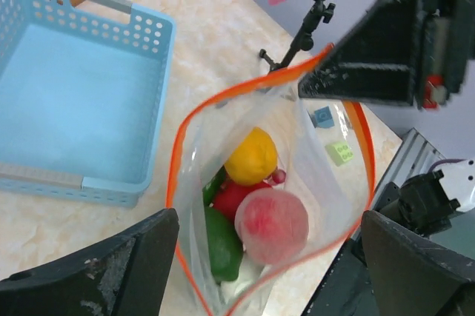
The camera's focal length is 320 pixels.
Question: How far in the gripper's pointing direction does the bag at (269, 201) lie beyond the fingertips, in mm?
Answer: about 85 millimetres

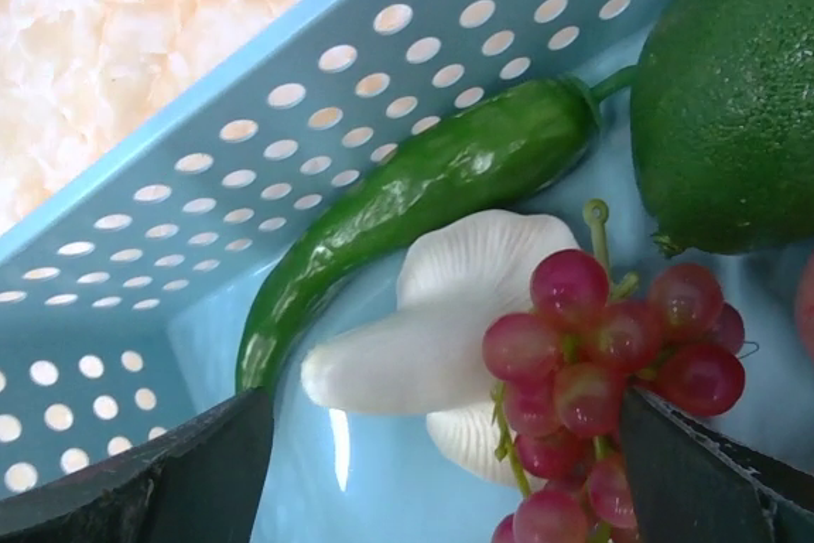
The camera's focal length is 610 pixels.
Question: How far in the gripper's pointing direction does the basket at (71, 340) lie beyond the fingertips, in mm?
Answer: about 40 millimetres

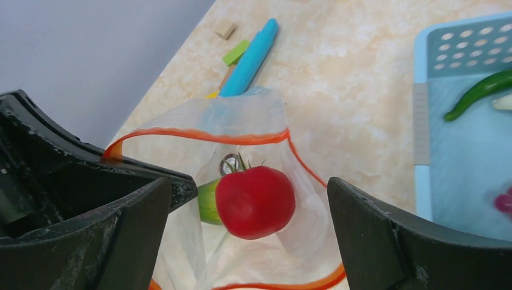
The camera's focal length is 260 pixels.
Question: How far in the gripper's pointing direction does the basket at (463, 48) lie beyond the fingertips, in mm?
Answer: about 171 millimetres

